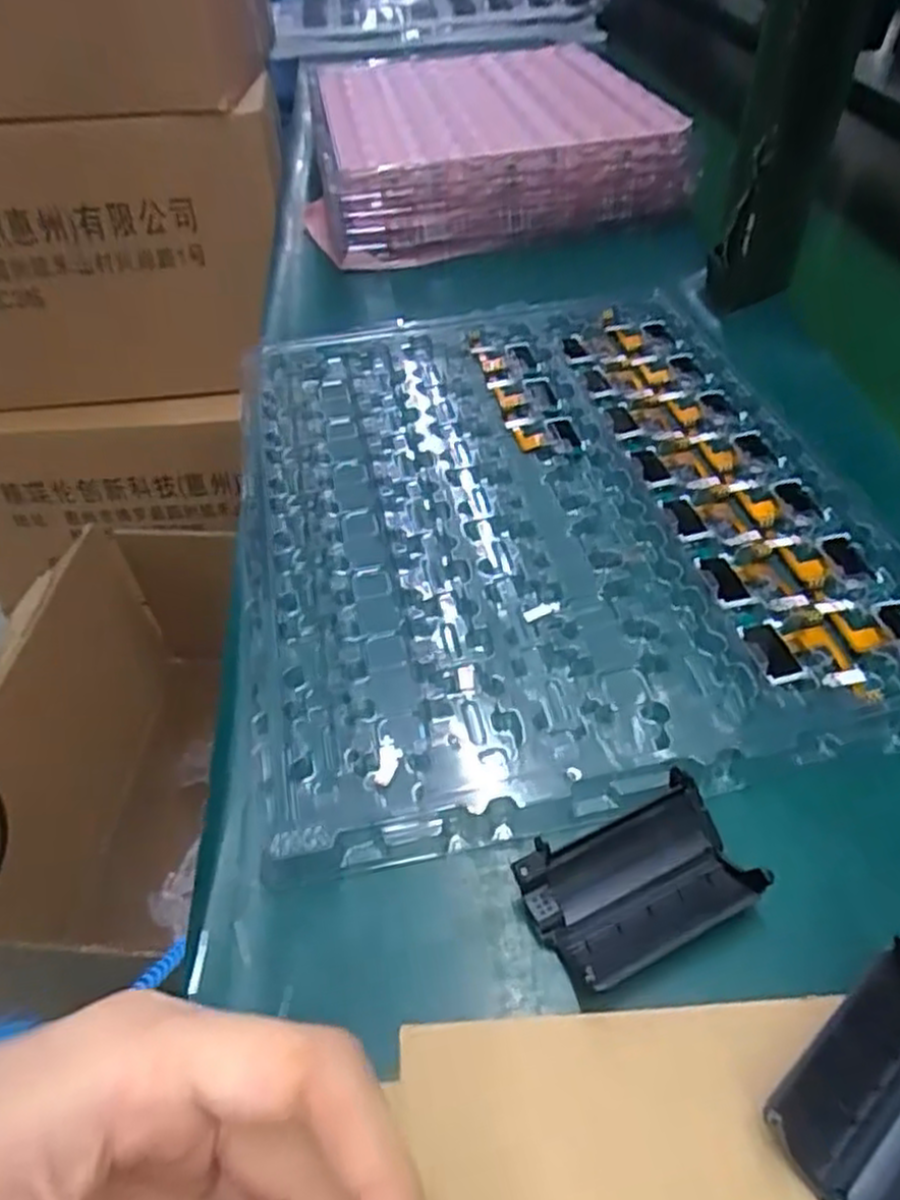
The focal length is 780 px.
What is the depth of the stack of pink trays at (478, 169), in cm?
74.1
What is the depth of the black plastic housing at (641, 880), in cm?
26.0
